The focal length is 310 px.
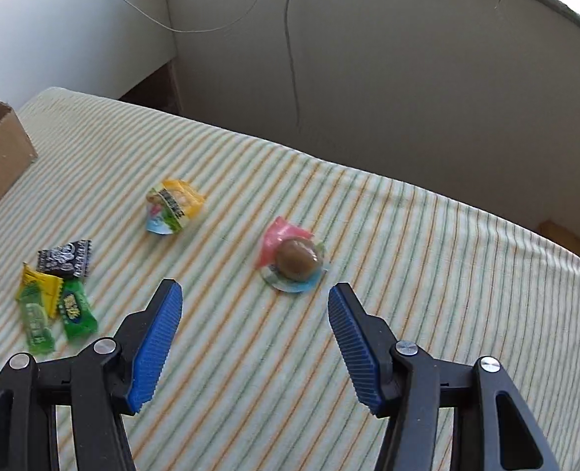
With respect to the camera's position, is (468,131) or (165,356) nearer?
(165,356)

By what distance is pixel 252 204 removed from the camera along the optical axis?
201 mm

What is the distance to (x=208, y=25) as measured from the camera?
1.591 ft

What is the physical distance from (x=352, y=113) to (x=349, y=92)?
4.2 cm

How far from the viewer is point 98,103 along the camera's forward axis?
10.41 inches

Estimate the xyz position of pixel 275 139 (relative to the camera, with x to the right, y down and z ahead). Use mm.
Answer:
(-31, -215, 661)

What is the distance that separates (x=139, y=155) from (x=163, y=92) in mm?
550

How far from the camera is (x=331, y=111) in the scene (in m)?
0.547

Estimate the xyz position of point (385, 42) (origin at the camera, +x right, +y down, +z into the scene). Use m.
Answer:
(0.163, -0.301, 0.401)

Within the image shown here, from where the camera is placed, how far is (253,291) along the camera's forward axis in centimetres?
16.9

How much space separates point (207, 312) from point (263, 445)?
0.262 feet

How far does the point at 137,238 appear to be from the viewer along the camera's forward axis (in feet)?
0.598

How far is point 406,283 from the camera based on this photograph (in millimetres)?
174

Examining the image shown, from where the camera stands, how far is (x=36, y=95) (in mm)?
286

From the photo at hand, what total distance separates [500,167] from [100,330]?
64.5 centimetres

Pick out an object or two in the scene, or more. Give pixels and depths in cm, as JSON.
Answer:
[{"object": "blue-and-yellow packet", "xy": [172, 207], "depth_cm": 17.7}, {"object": "pink wrapper", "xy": [293, 261], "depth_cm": 16.7}]

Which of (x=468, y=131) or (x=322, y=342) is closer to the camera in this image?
(x=322, y=342)

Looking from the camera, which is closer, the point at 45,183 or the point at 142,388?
the point at 142,388
